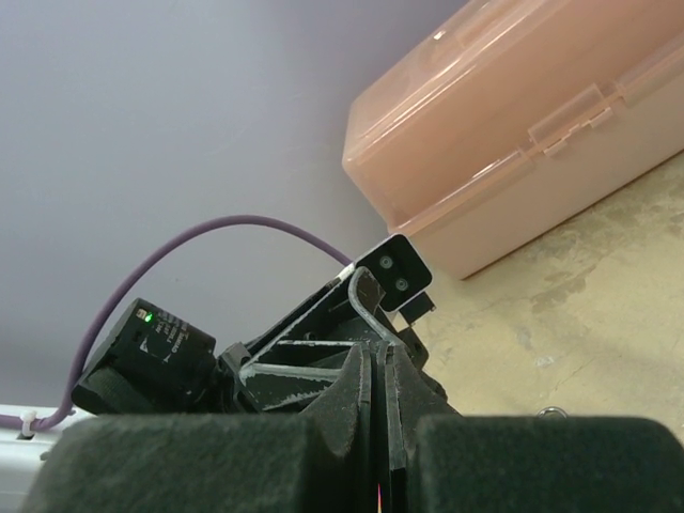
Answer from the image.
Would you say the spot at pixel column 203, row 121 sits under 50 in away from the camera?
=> yes
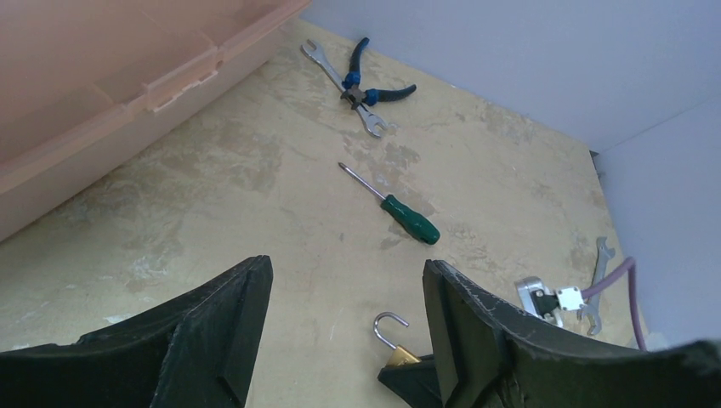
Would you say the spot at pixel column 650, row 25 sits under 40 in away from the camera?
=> yes
